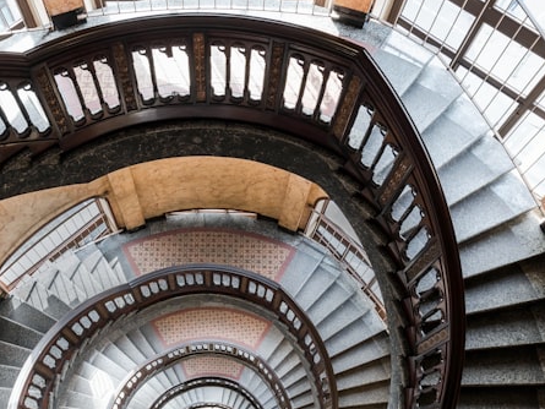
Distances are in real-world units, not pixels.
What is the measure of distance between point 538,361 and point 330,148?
194 cm

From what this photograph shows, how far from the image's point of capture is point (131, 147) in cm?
418

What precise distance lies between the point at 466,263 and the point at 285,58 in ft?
6.24

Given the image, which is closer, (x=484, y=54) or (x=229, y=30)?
(x=229, y=30)

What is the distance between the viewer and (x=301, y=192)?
7.24m

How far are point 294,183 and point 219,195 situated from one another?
1148 millimetres

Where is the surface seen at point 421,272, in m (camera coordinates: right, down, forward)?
(0.90, 0.44, 3.68)

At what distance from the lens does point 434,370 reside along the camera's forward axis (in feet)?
11.8

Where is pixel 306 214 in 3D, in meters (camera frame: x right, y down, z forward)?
(0.39, 0.15, 7.58)

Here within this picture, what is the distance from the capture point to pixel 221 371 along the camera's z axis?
10.3 meters

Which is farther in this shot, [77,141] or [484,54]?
[484,54]

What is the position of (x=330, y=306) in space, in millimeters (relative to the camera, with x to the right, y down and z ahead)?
(669, 1336, 7176)

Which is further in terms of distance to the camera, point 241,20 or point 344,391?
point 344,391

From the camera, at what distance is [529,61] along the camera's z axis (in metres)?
5.10

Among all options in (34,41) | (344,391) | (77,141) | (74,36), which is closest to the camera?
(74,36)

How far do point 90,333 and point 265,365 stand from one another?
12.0 ft

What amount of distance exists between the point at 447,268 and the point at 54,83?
2.66 metres

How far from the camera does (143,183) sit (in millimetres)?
6979

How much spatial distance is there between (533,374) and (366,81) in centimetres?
210

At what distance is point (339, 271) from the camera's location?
7.51 m

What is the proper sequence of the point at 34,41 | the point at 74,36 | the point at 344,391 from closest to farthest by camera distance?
the point at 74,36 → the point at 34,41 → the point at 344,391

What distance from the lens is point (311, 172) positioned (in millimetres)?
4502

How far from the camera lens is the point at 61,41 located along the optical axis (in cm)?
316
